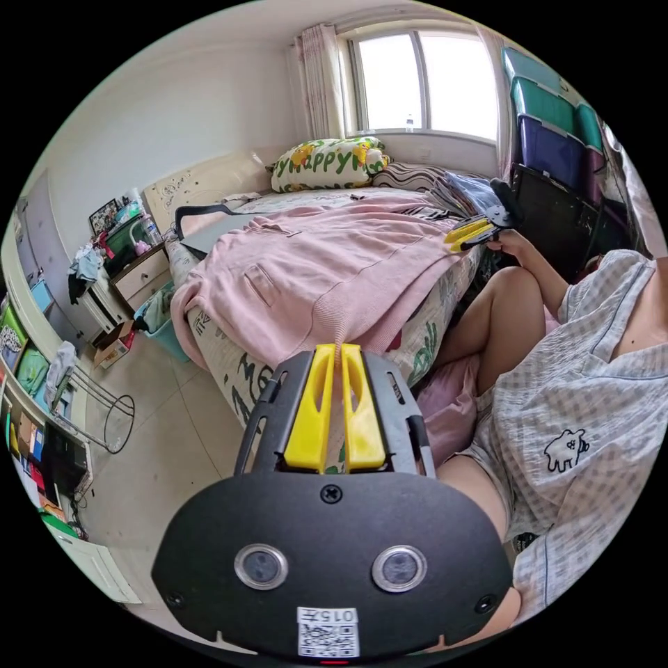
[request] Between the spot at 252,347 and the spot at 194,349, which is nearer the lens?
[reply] The closer one is the spot at 252,347.
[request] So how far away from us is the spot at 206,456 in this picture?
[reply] Around 55.2 cm.
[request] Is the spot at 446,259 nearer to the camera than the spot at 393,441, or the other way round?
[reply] The spot at 393,441.
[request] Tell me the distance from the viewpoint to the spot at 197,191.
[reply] Estimated at 125.2 cm.
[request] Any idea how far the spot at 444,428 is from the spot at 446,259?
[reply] It's about 39.6 cm.
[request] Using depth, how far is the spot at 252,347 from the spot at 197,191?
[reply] 217.3 cm
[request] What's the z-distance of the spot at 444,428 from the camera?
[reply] The depth is 41.4 cm.
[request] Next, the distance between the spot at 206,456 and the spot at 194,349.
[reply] Straight line: 41.6 cm.
